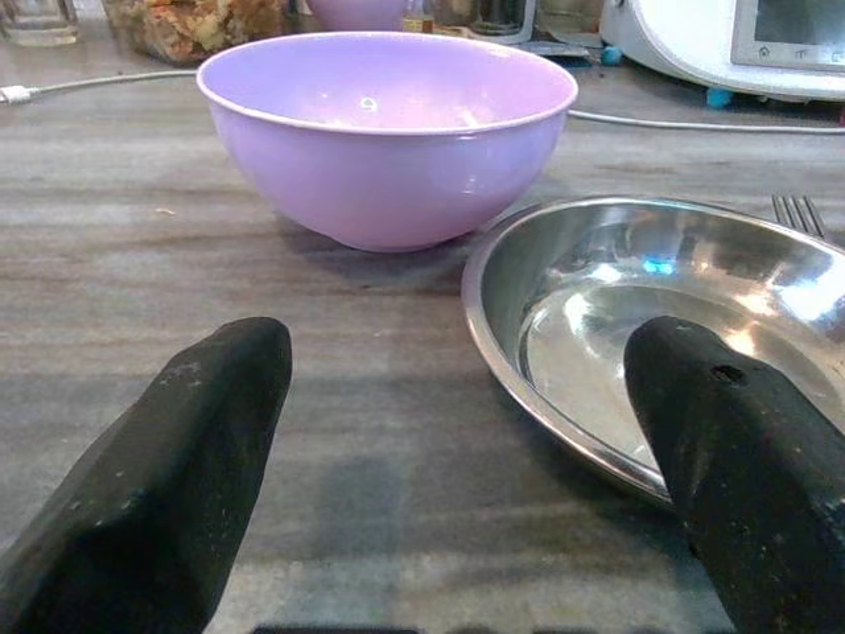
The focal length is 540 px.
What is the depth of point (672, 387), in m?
0.086
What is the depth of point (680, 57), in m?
0.396
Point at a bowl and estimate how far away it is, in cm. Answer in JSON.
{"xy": [387, 134], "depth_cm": 15.2}
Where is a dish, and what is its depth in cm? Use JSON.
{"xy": [594, 357], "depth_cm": 17.7}
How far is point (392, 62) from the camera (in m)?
0.260
